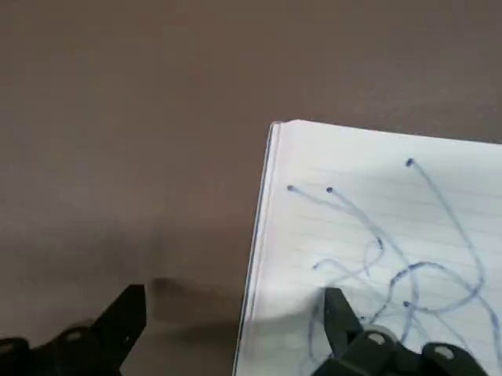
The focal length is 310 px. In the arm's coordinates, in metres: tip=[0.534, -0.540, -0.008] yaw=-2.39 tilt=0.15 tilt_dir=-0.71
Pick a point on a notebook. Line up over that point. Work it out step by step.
Notebook: pixel (384, 217)
Where the gripper would land: (236, 290)
Offset right in the picture ≈ 0.072 m
Offset up in the picture ≈ 0.039 m
Picture right, in the arm's axes = (cos(yaw), sin(yaw)) = (cos(-2.39), sin(-2.39)) = (-0.731, -0.683)
Picture up, in the arm's axes = (-sin(yaw), cos(yaw)) = (0.683, -0.731)
Move = offset right * picture right + offset up * picture up = 0.072 * (-0.731, -0.683) + 0.039 * (0.683, -0.731) = (-0.026, -0.078) m
Goal = tip + move = (0.534, -0.540) + (-0.026, -0.078) = (0.508, -0.618) m
Distance to move = sqrt((-0.026)^2 + (-0.078)^2) = 0.082 m
Lined up already (within 0.02 m)? 0.082 >= 0.02, so no
